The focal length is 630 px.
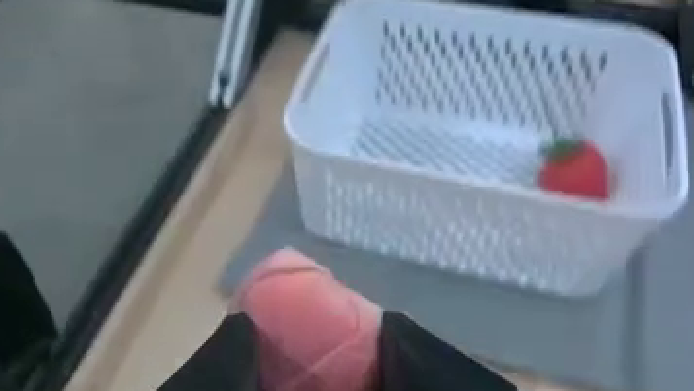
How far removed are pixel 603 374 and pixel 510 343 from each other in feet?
0.15

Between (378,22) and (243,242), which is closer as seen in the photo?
(243,242)

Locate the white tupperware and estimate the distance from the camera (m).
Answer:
(486, 139), 0.446 m

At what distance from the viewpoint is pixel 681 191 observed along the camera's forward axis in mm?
306

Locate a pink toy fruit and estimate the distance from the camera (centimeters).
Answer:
(310, 349), 9.5 centimeters

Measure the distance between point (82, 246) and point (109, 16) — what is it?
3.036 ft

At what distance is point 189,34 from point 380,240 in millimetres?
1694

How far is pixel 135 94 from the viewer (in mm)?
1694

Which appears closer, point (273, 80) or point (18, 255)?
point (273, 80)

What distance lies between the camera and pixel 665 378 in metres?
0.33

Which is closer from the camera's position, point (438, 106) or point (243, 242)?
point (243, 242)

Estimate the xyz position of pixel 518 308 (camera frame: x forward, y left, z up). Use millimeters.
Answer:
(357, -91, -62)

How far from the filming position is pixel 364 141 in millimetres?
438

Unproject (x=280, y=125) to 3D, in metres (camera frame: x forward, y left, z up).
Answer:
(0.454, 0.049, 0.050)

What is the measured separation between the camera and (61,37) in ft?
6.07

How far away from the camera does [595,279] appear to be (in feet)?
1.13

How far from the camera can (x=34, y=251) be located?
1.31 metres

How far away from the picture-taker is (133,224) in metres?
0.39

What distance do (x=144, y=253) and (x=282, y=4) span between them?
24.5 centimetres
